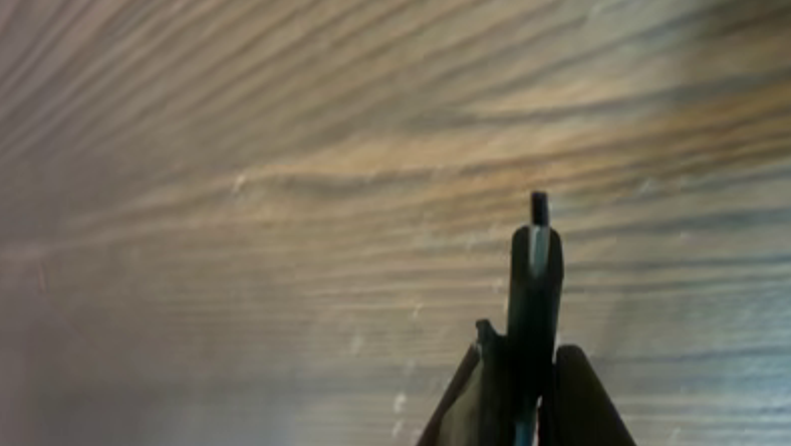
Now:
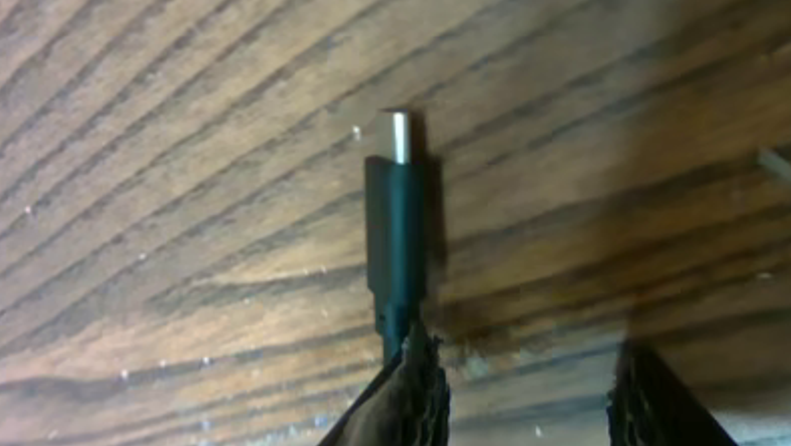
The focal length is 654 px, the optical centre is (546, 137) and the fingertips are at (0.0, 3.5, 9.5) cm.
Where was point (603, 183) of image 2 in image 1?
[767, 61]
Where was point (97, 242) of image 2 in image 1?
[373, 76]
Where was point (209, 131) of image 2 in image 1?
[482, 1]
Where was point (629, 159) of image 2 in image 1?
[789, 46]
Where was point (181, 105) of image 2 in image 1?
out of view
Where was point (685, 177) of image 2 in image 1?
out of view
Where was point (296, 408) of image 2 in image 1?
[500, 209]
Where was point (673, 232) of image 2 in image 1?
out of view
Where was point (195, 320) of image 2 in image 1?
[436, 139]
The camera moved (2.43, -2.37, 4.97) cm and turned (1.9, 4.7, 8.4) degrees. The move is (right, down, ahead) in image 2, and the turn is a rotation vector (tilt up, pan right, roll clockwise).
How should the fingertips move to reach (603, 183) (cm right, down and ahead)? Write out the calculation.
In image 1: (767, 61)
Lens distortion: small
Without the rotation = (767, 61) rotated by (-1.9, -4.7, -8.4) degrees = (697, 58)
Disparity in y = 58 − 183 = -125 px
Pixels from centre = 58 − 137 = -79 px
Depth = (focal length × move down − pixels from centre × move ahead) / disparity = (654 × (-2.37) − (-79) × 4.97) / (-125) = (-1549.98 − (-392.63)) / (-125) = -1157.35 / (-125) = 9.3 cm
Right of the camera = (x − centre x) × depth / focal length = (603 − 546) × 9.3 / 654 = 0.8 cm
Down from the camera = (y − centre y) × depth / focal length = (183 − 137) × 9.3 / 654 = 0.7 cm
From the fingertips = (right, down, depth) − fingertips = (0.8, 0.7, 9.3) − (0.0, 3.5, 9.5) = (0.8, -2.8, -0.2) cm
Between the fingers? no
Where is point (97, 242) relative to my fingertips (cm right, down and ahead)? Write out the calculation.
In image 1: (373, 76)
Lens distortion: small
Without the rotation = (373, 76) rotated by (-1.9, -4.7, -8.4) degrees = (309, 127)
Disparity in x = 309 − 97 = 212 px
Pixels from centre = 309 − 546 = -237 px
Depth = (focal length × move right − pixels from centre × move ahead) / disparity = (654 × 2.43 − (-237) × 4.97) / 212 = (1589.22 − (-1177.89)) / 212 = 2767.11 / 212 = 13.1 cm
Right of the camera = (x − centre x) × depth / focal length = (97 − 546) × 13.1 / 654 = -9.0 cm
Down from the camera = (y − centre y) × depth / focal length = (242 − 137) × 13.1 / 654 = 2.1 cm
From the fingertips = (right, down, depth) − fingertips = (-9.0, 2.1, 13.1) − (0.0, 3.5, 9.5) = (-9.0, -1.4, 3.6) cm
Between the fingers? no
